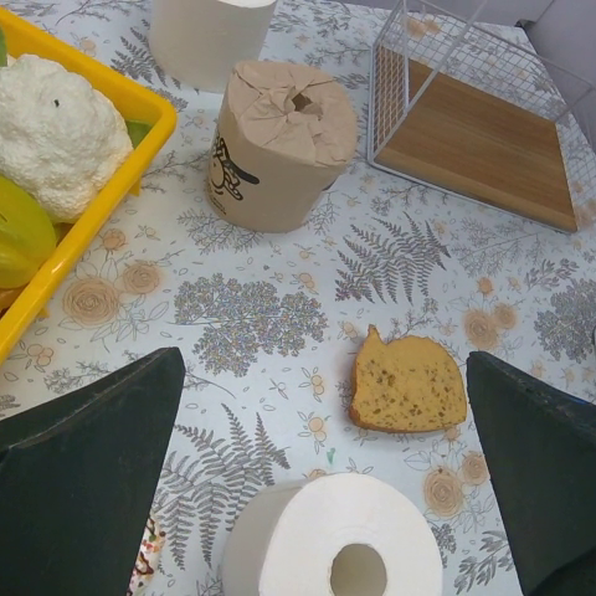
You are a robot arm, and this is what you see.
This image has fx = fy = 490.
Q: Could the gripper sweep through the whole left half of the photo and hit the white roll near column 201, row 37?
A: yes
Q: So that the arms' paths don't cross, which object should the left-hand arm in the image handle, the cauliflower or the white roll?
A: the cauliflower
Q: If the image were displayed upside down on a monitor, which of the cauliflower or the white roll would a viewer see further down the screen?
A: the white roll
